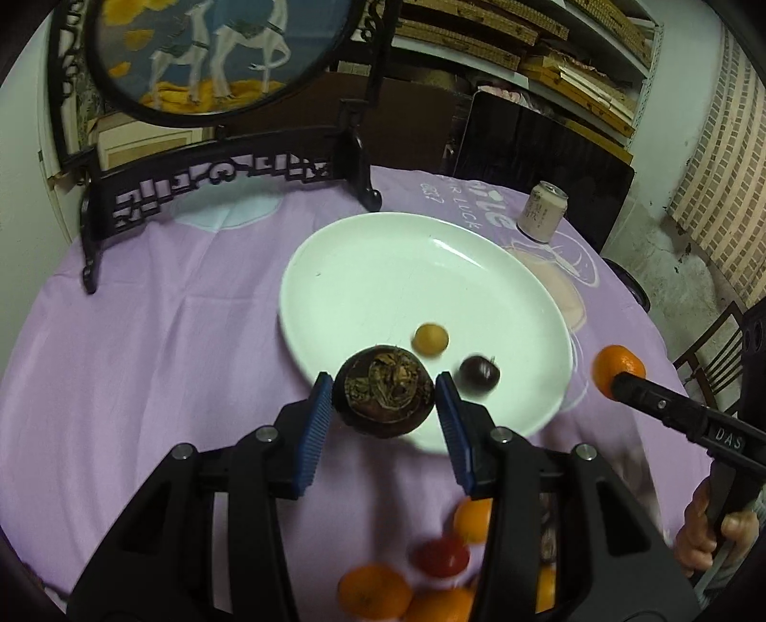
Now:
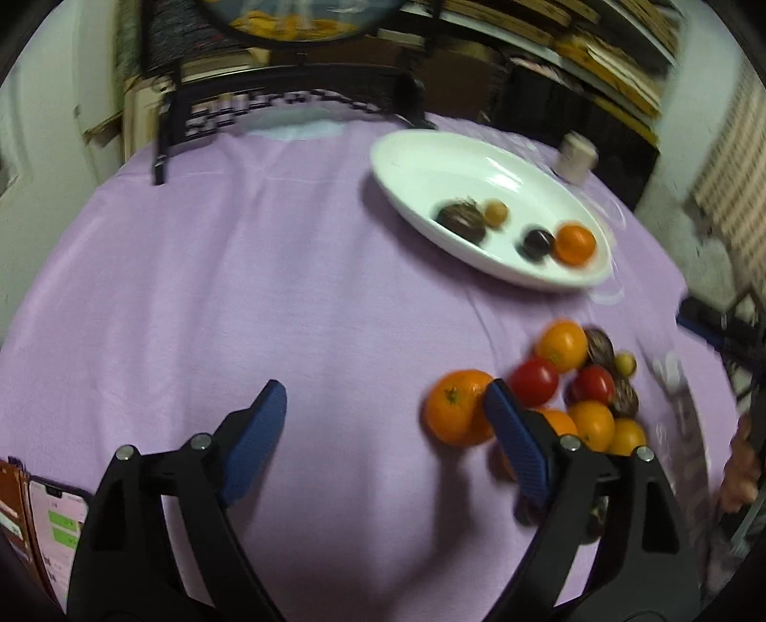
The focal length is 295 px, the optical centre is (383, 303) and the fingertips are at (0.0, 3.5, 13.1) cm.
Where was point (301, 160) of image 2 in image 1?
[224, 264]
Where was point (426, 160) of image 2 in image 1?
[359, 257]
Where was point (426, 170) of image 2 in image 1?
[358, 272]
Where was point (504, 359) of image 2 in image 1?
[419, 528]
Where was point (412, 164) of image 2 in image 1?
[341, 268]
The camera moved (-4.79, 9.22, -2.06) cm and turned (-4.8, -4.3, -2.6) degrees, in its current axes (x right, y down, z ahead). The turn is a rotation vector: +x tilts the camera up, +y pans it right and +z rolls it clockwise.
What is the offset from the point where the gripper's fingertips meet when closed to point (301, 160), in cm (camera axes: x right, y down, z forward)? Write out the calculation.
In image 1: (224, 264)
Lens distortion: too large to triangulate
Estimated depth: about 29.0 cm
Right of the camera: about -9.0 cm
Down from the camera: about -15.8 cm
Offset = (right, down, depth) - fingertips = (-9.0, -15.8, 29.0) - (0.0, 3.5, 13.1) = (-9.0, -19.3, 15.9) cm
Would closing now pinch that exact spot? no
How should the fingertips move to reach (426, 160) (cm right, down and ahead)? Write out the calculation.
In image 1: (359, 257)
Lens distortion: too large to triangulate
Estimated depth: about 30.6 cm
Right of the camera: about 5.0 cm
Down from the camera: about -16.3 cm
Offset = (right, down, depth) - fingertips = (5.0, -16.3, 30.6) - (0.0, 3.5, 13.1) = (5.0, -19.8, 17.5) cm
Would closing now pinch that exact spot? no
